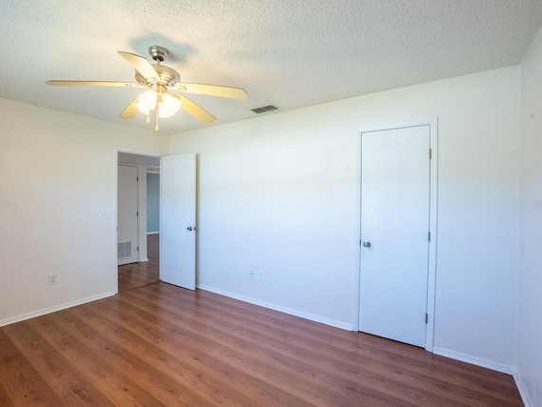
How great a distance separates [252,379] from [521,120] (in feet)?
9.47

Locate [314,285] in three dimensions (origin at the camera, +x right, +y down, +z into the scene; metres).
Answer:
(0.50, 0.95, 3.08)

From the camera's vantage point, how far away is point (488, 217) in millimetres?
2220

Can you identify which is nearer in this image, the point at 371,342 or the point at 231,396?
the point at 231,396

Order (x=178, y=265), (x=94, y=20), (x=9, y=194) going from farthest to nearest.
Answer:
(x=178, y=265)
(x=9, y=194)
(x=94, y=20)

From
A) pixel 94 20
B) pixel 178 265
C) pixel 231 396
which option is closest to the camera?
pixel 94 20

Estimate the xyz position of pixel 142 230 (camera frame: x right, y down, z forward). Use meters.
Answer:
(-2.83, 0.59, 5.75)

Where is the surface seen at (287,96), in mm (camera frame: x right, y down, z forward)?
(168, -1127, 2801)

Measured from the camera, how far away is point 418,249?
8.26 ft

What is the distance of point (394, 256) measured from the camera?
8.63 ft

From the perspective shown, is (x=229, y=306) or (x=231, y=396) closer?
(x=231, y=396)

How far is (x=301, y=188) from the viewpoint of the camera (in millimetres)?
3163

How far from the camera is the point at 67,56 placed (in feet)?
6.43

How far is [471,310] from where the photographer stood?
2.29 metres

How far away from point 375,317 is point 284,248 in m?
1.23

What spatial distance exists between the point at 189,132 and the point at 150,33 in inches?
103

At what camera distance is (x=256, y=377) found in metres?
2.07

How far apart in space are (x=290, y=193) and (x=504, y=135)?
6.61 feet

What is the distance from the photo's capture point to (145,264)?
5.56 m

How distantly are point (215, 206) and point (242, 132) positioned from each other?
1148 millimetres

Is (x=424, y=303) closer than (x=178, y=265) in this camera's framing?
Yes

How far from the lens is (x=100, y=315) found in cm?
310

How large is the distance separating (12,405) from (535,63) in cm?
416
